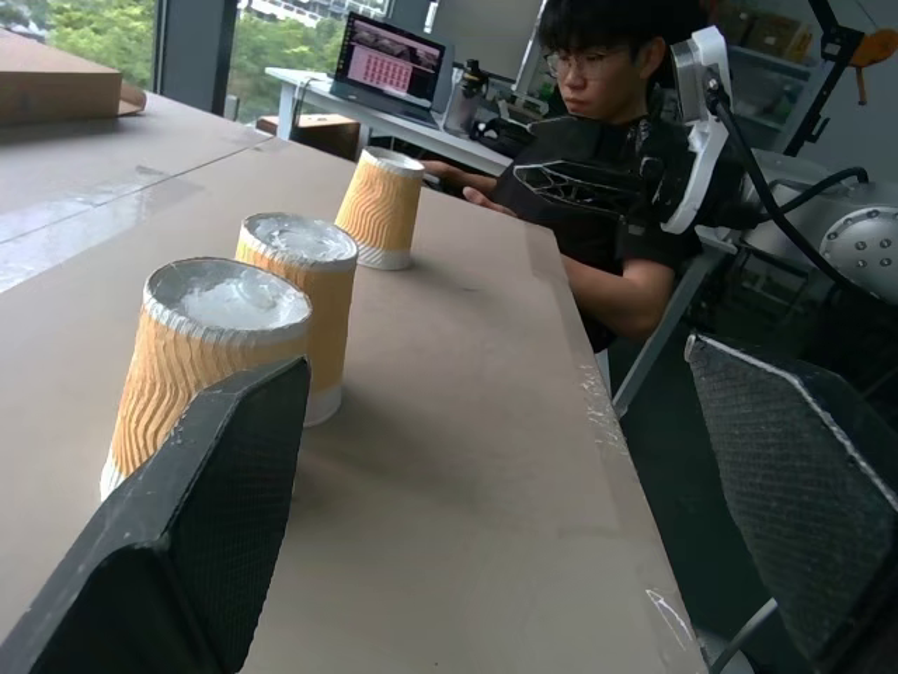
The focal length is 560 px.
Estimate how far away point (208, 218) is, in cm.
44.5
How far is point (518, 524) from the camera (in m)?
0.26
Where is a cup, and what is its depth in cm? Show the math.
Pixel: (379, 211)
Edges: (369, 266), (386, 150)
Apparent size = sqrt((386 - 369)**2 + (266 - 150)**2) = 117 px
Real size ~ 10.0 cm
Depth = focal length * real size / apparent size = 560 * 10.0 / 117 = 47.9 cm
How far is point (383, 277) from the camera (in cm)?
45.4
